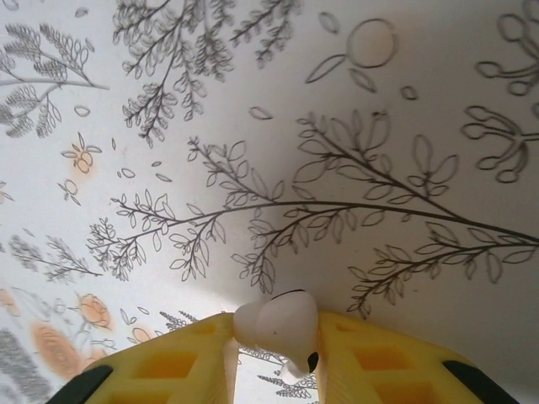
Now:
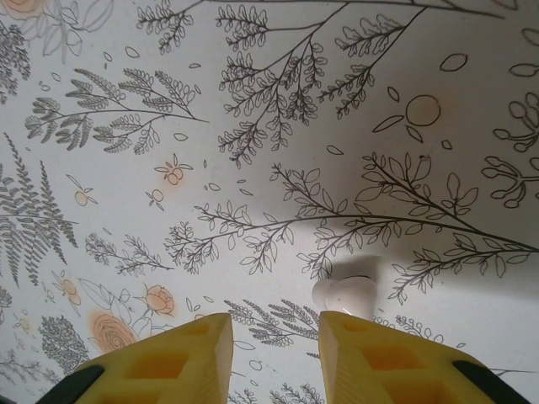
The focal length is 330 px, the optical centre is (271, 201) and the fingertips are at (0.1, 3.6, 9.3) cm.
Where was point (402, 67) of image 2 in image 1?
out of view
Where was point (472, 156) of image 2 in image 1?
[446, 108]
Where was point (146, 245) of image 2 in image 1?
[70, 247]
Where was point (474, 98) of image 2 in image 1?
[445, 17]
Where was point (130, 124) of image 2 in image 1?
[27, 99]
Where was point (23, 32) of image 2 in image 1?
out of view
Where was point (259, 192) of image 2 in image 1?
[178, 177]
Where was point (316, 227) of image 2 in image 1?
[249, 220]
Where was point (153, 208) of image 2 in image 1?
[69, 203]
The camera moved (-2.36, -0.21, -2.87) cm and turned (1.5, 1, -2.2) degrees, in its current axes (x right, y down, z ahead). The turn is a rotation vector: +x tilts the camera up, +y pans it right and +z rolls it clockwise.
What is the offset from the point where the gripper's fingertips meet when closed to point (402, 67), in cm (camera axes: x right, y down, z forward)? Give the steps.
Match in image 1: out of view, so can't triangulate
Depth by eye ≈ 9.1 cm
Right of the camera = (x - centre x) × depth / focal length = (402 - 271) × 9.1 / 330 = 3.6 cm
Down from the camera = (y - centre y) × depth / focal length = (67 - 201) × 9.1 / 330 = -3.7 cm
Offset = (right, down, depth) - fingertips = (3.6, -3.7, 9.1) - (0.1, 3.6, 9.3) = (3.5, -7.3, -0.2) cm
Between the fingers? no
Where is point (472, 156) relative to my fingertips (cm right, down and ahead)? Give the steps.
Match in image 1: (446, 108)
Lens distortion: small
With the camera's turn undone = (446, 108) rotated by (-1.5, -1, 2.2) degrees = (441, 125)
Disparity in x = 441 - 472 = -31 px
Pixels from centre = 441 - 271 = 170 px
Depth = (focal length × move right - pixels from centre × move ahead) / disparity = (330 × (-2.36) - 170 × (-2.87)) / (-31) = (-778.8 - (-487.9)) / (-31) = -290.9 / (-31) = 9.4 cm
Right of the camera = (x - centre x) × depth / focal length = (472 - 271) × 9.4 / 330 = 5.7 cm
Down from the camera = (y - centre y) × depth / focal length = (156 - 201) × 9.4 / 330 = -1.3 cm
Offset = (right, down, depth) - fingertips = (5.7, -1.3, 9.4) - (0.1, 3.6, 9.3) = (5.6, -4.9, 0.1) cm
Between the fingers? no
